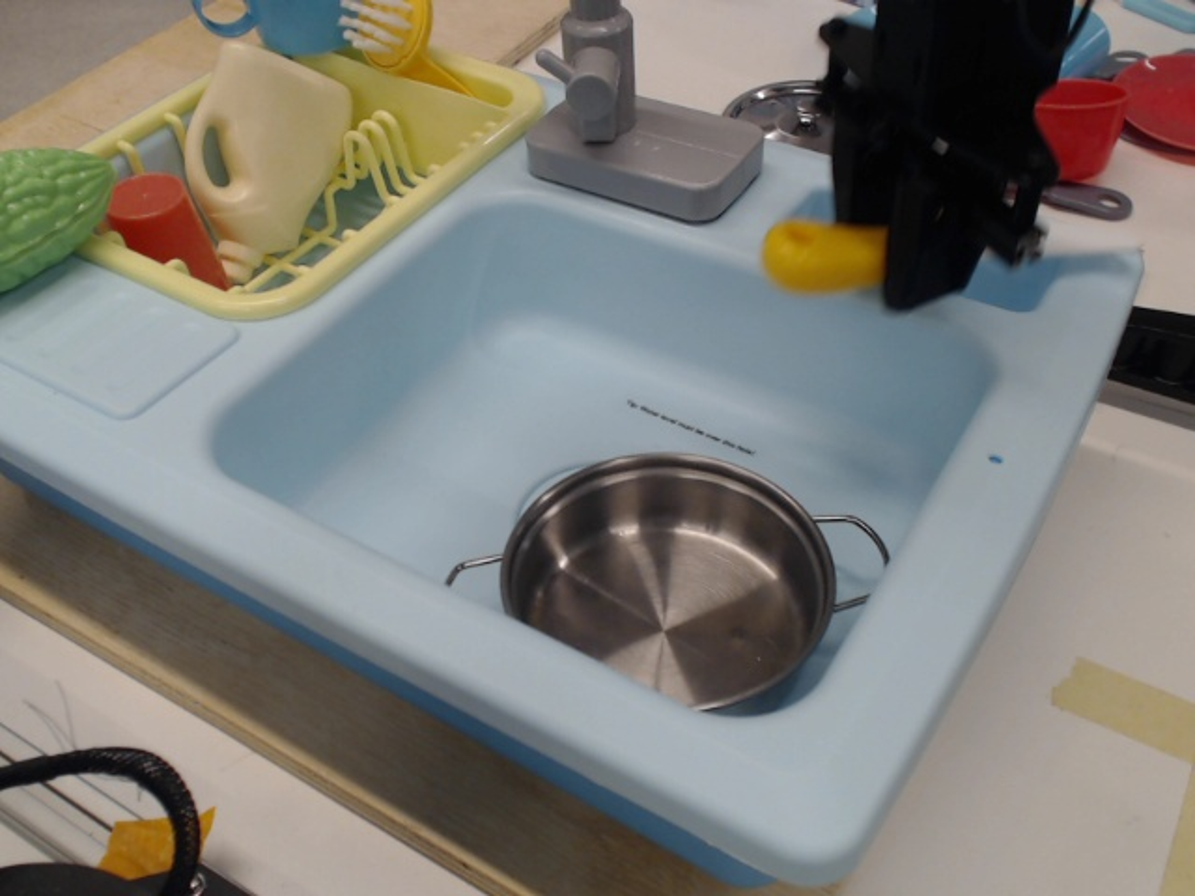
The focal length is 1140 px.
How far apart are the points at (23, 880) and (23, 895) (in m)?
0.004
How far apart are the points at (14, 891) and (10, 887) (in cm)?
0.1
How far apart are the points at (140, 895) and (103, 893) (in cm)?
0.9
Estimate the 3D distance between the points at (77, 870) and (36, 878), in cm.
0.9
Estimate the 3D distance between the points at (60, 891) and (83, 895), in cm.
0.6
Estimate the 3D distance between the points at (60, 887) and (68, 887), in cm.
0.2
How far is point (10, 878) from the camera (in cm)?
26.5
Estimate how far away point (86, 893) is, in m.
0.26
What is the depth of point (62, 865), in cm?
26.7
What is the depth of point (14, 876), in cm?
26.5
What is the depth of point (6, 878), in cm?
26.5
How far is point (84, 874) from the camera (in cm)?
26.5
